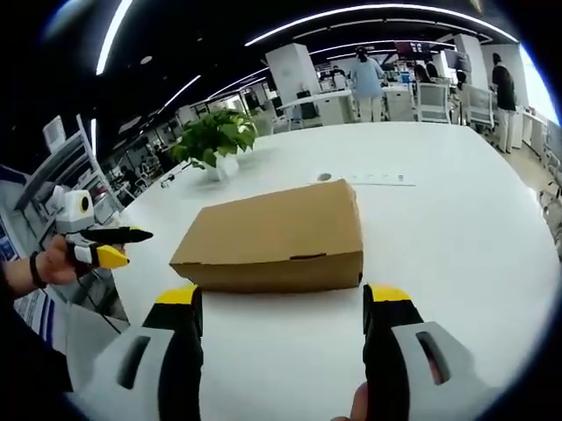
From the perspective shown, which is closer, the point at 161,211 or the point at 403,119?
the point at 161,211

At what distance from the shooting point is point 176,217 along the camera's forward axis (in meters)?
0.619

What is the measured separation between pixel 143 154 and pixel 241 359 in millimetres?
6535

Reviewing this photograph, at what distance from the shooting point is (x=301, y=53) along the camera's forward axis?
390.6 centimetres

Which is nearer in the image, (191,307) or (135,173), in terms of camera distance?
(191,307)

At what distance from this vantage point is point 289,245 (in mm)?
219

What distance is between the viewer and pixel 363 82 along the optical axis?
1867 mm

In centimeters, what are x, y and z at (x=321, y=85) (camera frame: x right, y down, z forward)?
(114.6, -350.4, 439.7)

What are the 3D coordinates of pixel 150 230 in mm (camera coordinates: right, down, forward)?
(-546, 96, 626)

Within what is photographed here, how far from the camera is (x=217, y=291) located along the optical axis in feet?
0.985

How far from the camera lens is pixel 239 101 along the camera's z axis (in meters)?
5.533

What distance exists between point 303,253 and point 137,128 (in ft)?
22.186

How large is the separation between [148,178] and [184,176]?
16.396 feet

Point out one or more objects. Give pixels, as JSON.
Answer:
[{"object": "bench", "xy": [457, 228]}]

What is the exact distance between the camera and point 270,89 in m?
5.173

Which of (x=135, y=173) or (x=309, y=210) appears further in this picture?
(x=135, y=173)

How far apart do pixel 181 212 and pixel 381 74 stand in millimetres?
2670

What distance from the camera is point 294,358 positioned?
0.575ft
